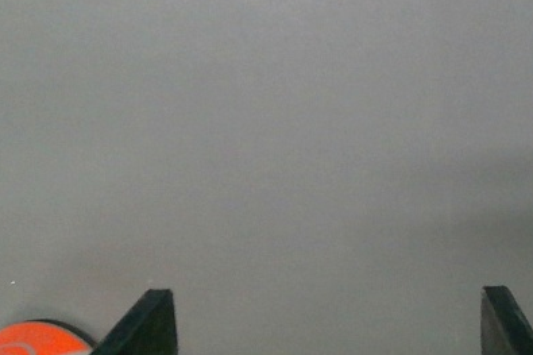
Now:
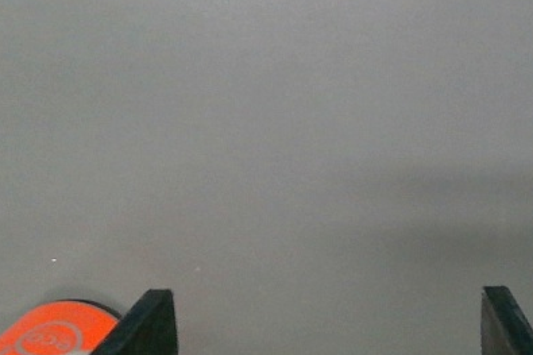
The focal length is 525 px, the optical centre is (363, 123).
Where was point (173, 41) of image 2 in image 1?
[95, 55]
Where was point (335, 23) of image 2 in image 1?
[249, 20]
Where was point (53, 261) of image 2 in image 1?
[12, 283]
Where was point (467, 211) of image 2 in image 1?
[409, 200]
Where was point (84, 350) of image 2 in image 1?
out of view
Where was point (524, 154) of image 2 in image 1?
[461, 135]
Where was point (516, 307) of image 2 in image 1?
on the gripper
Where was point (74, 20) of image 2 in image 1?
out of view
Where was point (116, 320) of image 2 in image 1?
[76, 337]
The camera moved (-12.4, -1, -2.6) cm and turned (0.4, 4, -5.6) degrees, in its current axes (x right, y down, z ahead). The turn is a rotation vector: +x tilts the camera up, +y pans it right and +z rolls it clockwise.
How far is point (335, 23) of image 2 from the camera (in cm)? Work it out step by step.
Same point in image 1: (249, 20)
Lens distortion: small
Corrected for the turn = (249, 20) rotated by (-0.4, -4, 5.6) degrees = (221, 9)
Shift in x = 221 − 335 = -114 px
Pixels from centre = 221 − 363 = -142 px
Depth = (focal length × move right − pixels from centre × move ahead) / shift = (525 × (-12.4) − (-142) × (-2.6)) / (-114) = (-6510 − 369.2) / (-114) = -6879.2 / (-114) = 60.3 cm
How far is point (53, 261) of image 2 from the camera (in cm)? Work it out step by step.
Same point in image 1: (12, 283)
Lens distortion: small
Corrected for the turn = (12, 283) rotated by (-0.4, -4, 5.6) degrees = (-60, 257)
Shift in x = -60 − 53 = -113 px
Pixels from centre = -60 − 363 = -423 px
Depth = (focal length × move right − pixels from centre × move ahead) / shift = (525 × (-12.4) − (-423) × (-2.6)) / (-113) = (-6510 − 1099.8) / (-113) = -7609.8 / (-113) = 67.3 cm
